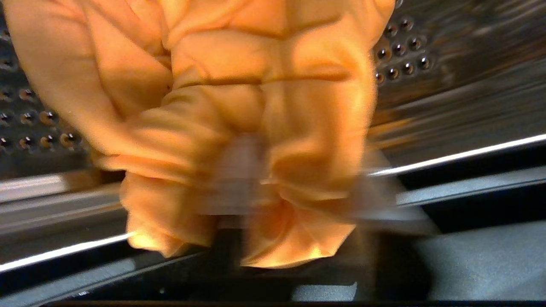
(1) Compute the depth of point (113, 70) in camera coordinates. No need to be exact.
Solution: 12 cm.
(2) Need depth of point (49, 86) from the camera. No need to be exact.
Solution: 11 cm.
